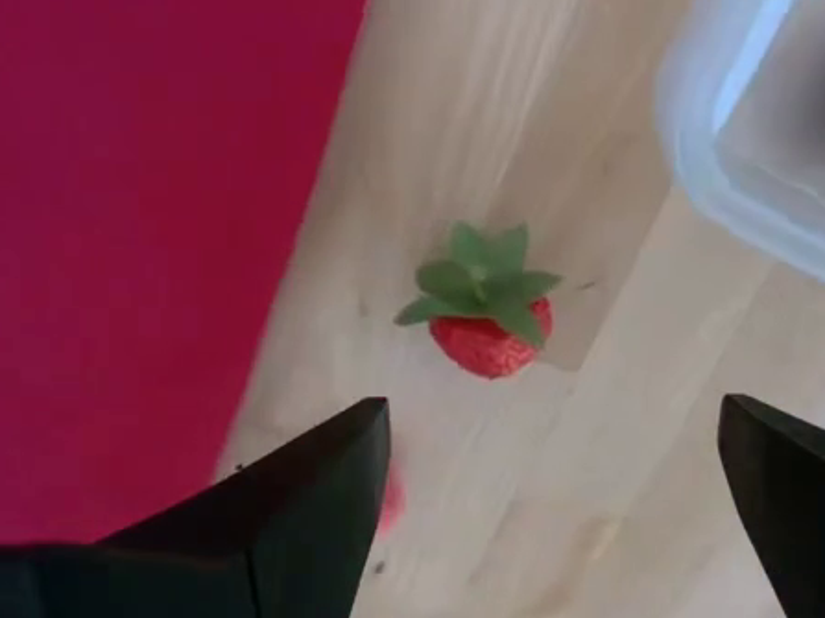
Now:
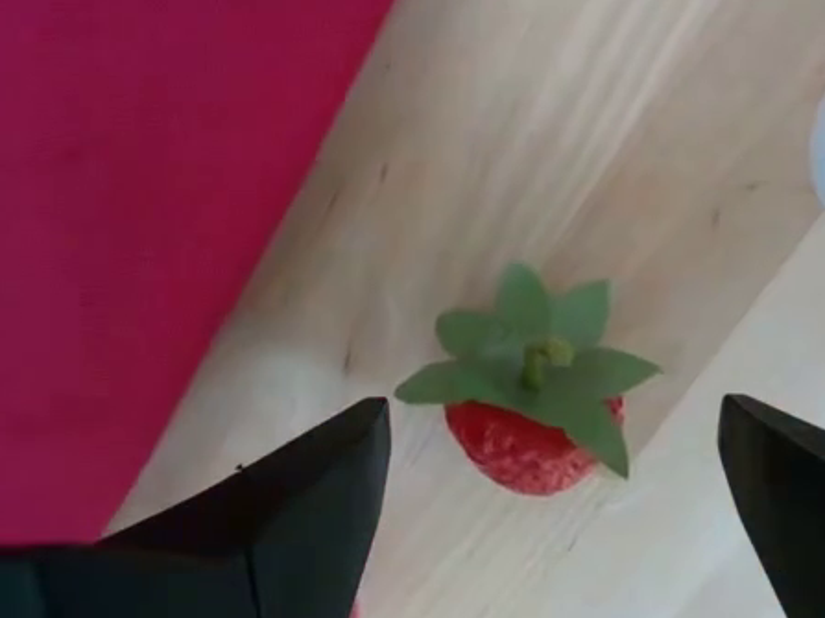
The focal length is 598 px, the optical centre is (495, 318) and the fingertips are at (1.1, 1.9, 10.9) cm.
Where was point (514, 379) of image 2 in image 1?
[469, 300]
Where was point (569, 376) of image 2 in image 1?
[504, 292]
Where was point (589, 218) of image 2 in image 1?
[513, 177]
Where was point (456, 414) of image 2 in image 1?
[436, 328]
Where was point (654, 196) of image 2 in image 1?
[557, 156]
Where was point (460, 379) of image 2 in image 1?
[434, 306]
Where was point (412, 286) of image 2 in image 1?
[397, 244]
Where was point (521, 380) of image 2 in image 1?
[474, 300]
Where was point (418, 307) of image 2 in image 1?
[402, 260]
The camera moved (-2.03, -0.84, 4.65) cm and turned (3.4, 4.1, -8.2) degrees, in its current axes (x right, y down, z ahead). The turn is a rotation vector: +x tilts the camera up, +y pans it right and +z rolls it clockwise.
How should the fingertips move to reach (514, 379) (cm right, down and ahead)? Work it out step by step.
Match in image 1: (469, 300)
Lens distortion: small
With the camera's turn undone = (469, 300) rotated by (-3.4, -4.1, 8.2) degrees = (426, 329)
Parallax in x = 426 − 514 = -88 px
Pixels from centre = 426 − 495 = -69 px
Depth = (focal length × move right − pixels from centre × move ahead) / parallax = (598 × (-2.03) − (-69) × 4.65) / (-88) = (-1213.94 − (-320.85)) / (-88) = -893.09 / (-88) = 10.1 cm
Right of the camera = (x − centre x) × depth / focal length = (514 − 495) × 10.1 / 598 = 0.3 cm
Down from the camera = (y − centre y) × depth / focal length = (379 − 318) × 10.1 / 598 = 1.0 cm
Offset = (right, down, depth) − fingertips = (0.3, 1.0, 10.1) − (1.1, 1.9, 10.9) = (-0.8, -0.9, -0.8) cm
Is that point where the fingertips would close? maybe
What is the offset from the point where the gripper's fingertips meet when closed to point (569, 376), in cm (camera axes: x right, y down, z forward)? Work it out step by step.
Match in image 1: (504, 292)
Lens distortion: small
With the camera's turn undone = (504, 292) rotated by (-3.4, -4.1, 8.2) degrees = (462, 326)
Parallax in x = 462 − 569 = -107 px
Pixels from centre = 462 − 495 = -33 px
Depth = (focal length × move right − pixels from centre × move ahead) / parallax = (598 × (-2.03) − (-33) × 4.65) / (-107) = (-1213.94 − (-153.45)) / (-107) = -1060.49 / (-107) = 9.9 cm
Right of the camera = (x − centre x) × depth / focal length = (569 − 495) × 9.9 / 598 = 1.2 cm
Down from the camera = (y − centre y) × depth / focal length = (376 − 318) × 9.9 / 598 = 1.0 cm
Offset = (right, down, depth) − fingertips = (1.2, 1.0, 9.9) − (1.1, 1.9, 10.9) = (0.1, -0.9, -1.0) cm
Is that point where the fingertips would close? maybe
